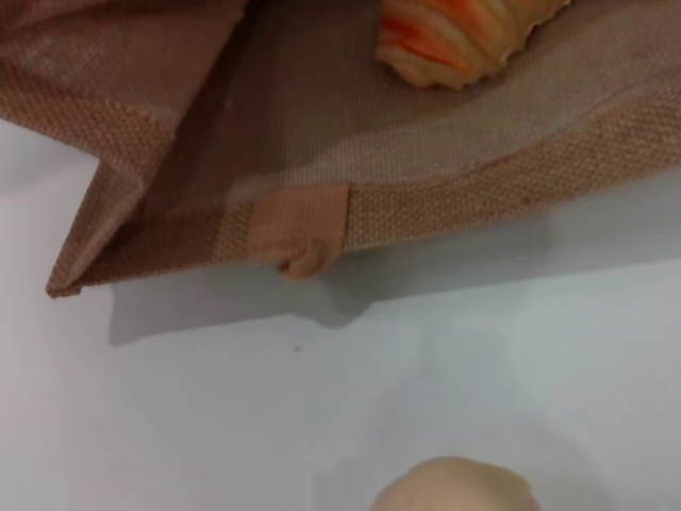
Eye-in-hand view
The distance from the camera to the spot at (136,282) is 11.6 in.
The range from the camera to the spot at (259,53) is 13.0 in.
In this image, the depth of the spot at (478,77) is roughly 11.0 in.
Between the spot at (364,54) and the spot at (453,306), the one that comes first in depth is the spot at (453,306).
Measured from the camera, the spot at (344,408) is 9.5 in away.
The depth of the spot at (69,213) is 12.9 in.
